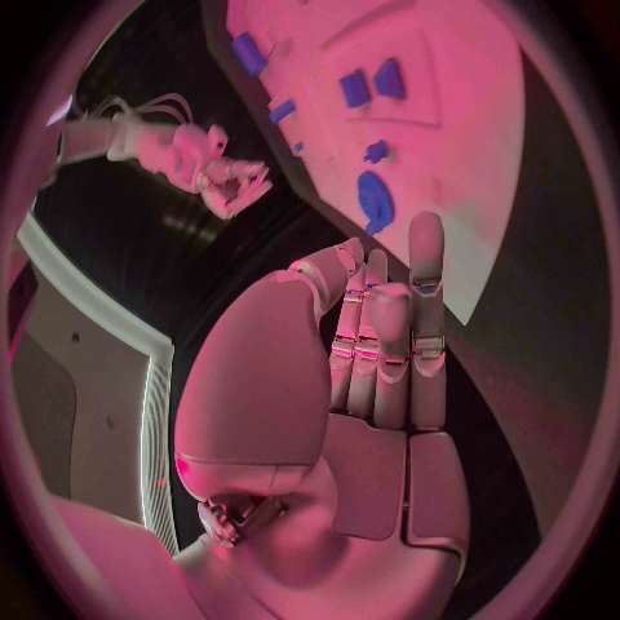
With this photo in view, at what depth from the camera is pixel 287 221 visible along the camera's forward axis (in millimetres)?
951

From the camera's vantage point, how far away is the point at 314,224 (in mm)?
820

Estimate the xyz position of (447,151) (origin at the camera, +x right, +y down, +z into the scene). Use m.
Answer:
(0.091, -0.086, 0.078)

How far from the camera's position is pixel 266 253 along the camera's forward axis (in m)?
0.920

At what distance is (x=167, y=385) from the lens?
1038mm

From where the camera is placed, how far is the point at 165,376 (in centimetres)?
106.6

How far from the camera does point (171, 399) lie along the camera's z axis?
3.079 ft

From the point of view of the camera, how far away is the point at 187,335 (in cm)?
108.0

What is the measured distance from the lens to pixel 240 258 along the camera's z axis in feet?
3.419

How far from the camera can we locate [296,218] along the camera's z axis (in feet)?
3.017
